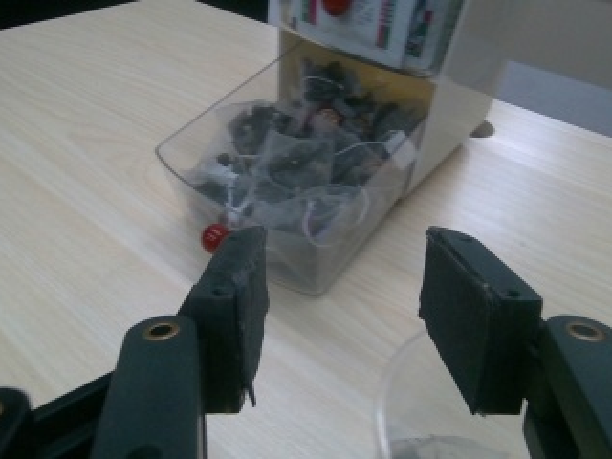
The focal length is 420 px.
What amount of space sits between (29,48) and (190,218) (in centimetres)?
37.4

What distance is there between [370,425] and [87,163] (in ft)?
0.945

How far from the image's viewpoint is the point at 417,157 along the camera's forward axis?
11.01 inches

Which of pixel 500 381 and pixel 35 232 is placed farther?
pixel 35 232

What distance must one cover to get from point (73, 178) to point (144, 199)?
6.3cm

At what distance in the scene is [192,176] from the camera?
10.28 inches

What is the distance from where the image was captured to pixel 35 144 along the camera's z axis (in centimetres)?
34.8

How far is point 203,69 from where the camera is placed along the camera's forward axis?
1.553ft

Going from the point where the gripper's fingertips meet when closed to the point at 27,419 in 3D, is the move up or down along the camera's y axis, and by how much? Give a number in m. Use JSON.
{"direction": "down", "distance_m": 0.018}

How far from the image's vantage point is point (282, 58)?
306 mm

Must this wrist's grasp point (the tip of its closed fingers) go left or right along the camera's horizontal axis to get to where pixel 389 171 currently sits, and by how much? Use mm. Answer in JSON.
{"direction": "right", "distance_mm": 40}

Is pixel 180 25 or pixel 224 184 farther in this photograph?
pixel 180 25

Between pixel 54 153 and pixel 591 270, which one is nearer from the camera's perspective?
pixel 591 270

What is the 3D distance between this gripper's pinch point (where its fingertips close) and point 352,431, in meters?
0.124

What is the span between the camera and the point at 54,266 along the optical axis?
256mm

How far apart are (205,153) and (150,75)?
24.1 centimetres

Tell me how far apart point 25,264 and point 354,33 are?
24.5 cm

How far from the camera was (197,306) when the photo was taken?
7.2 cm

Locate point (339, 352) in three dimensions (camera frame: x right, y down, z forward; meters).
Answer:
(0.018, 0.067, 0.226)

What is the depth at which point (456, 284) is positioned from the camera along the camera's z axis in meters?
0.085

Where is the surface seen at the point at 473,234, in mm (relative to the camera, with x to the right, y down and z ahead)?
(122, 3, 303)

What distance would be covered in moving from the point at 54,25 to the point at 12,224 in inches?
15.44

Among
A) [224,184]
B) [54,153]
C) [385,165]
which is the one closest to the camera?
[385,165]

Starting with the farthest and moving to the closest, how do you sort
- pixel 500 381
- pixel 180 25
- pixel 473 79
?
pixel 180 25 → pixel 473 79 → pixel 500 381

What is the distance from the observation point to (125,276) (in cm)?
25.4

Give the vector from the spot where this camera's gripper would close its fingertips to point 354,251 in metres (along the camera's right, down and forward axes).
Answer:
(0.022, 0.007, 0.151)

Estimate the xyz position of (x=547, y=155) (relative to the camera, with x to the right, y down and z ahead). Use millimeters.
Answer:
(228, -69, 389)
